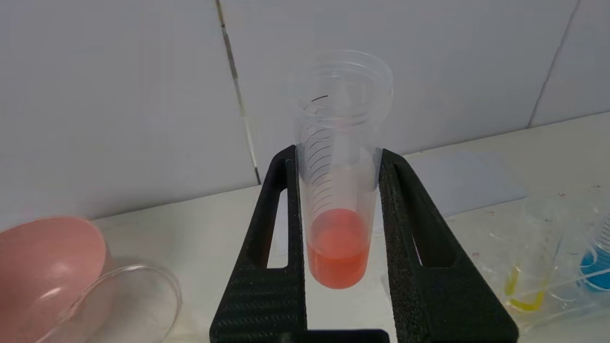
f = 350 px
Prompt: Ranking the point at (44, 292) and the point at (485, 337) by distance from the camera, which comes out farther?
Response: The more distant is the point at (44, 292).

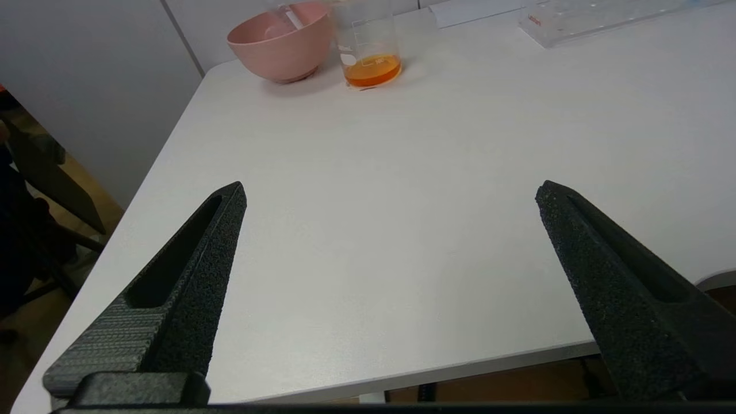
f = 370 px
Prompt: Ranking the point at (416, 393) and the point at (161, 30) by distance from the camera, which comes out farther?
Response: The more distant is the point at (161, 30).

